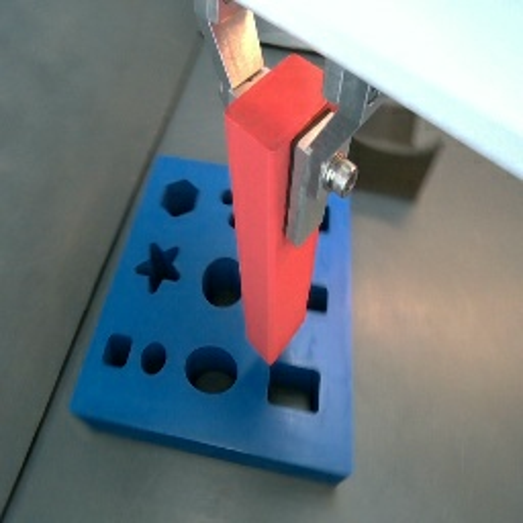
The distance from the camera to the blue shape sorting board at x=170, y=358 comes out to 27 cm.
